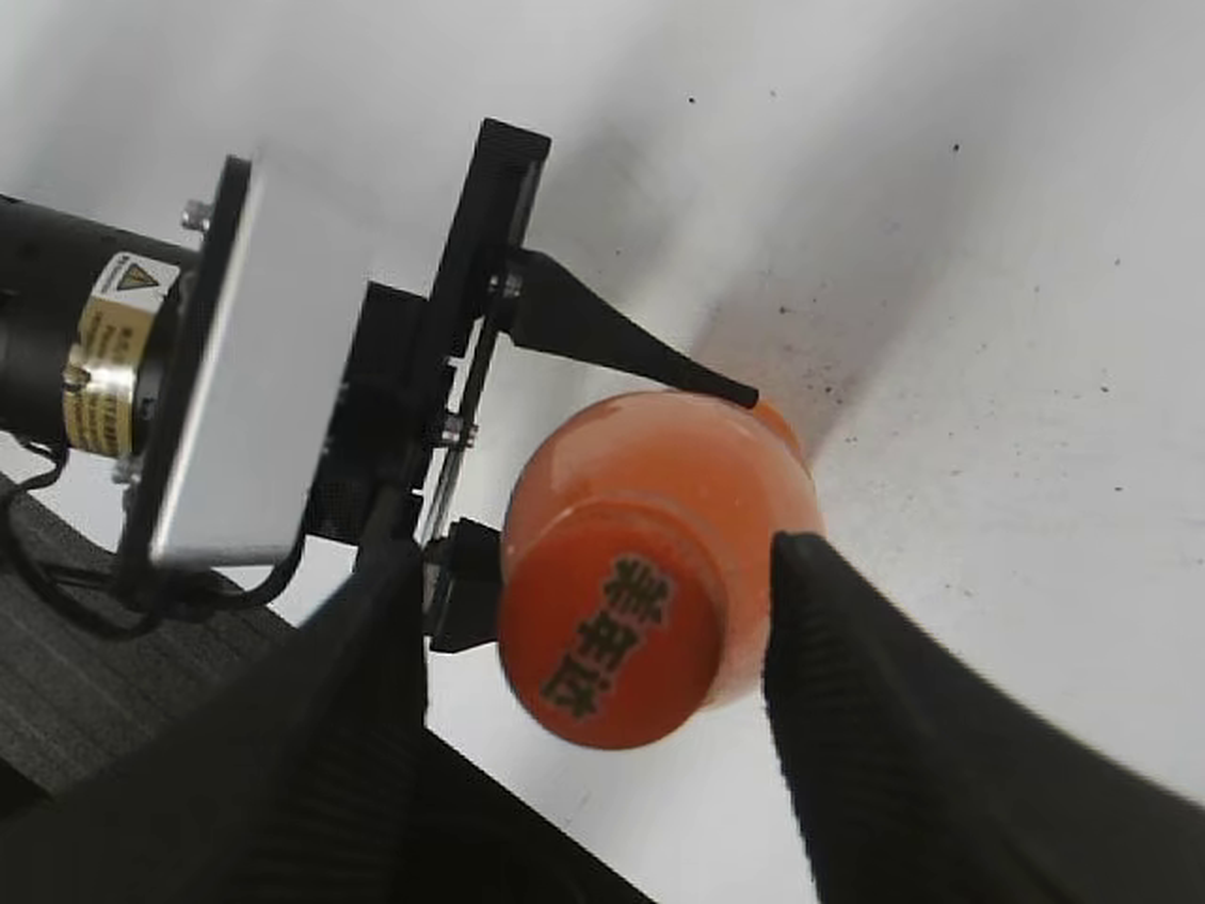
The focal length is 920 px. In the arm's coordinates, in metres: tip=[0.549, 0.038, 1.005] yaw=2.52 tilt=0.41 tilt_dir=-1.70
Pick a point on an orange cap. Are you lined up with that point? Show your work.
Orange cap: at (612, 601)
Going straight down, the gripper lands at: (598, 611)
Error right in the image ≈ 0.003 m
Error up in the image ≈ 0.003 m
Image right, in the arm's axes = (cos(yaw), sin(yaw)) = (cos(2.52), sin(2.52)) = (-0.813, 0.582)
Image up, in the arm's axes = (-sin(yaw), cos(yaw)) = (-0.582, -0.813)
Move = error right · image right + error up · image up = 0.003 · (-0.813, 0.582) + 0.003 · (-0.582, -0.813) = (-0.004, -0.001) m
New position = tip + move = (0.549, 0.038) + (-0.004, -0.001) = (0.545, 0.037) m
Length of the move = √((-0.004)² + (-0.001)²) = 0.004 m
Lined up (within 0.02 m)? 0.004 < 0.02, so yes
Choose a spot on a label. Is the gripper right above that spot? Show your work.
Label: at (132, 287)
Going straight down, the gripper lands at: (598, 611)
Error right in the image ≈ -0.124 m
Error up in the image ≈ 0.050 m
Image right, in the arm's axes = (cos(yaw), sin(yaw)) = (cos(2.52), sin(2.52)) = (-0.813, 0.582)
Image up, in the arm's axes = (-sin(yaw), cos(yaw)) = (-0.582, -0.813)
Move = error right · image right + error up · image up = -0.124 · (-0.813, 0.582) + 0.050 · (-0.582, -0.813) = (0.072, -0.113) m
New position = tip + move = (0.549, 0.038) + (0.072, -0.113) = (0.621, -0.075) m
Length of the move = √(0.072² + (-0.113)²) = 0.134 m
Lined up (within 0.02 m)? 0.134 ≥ 0.02, so no
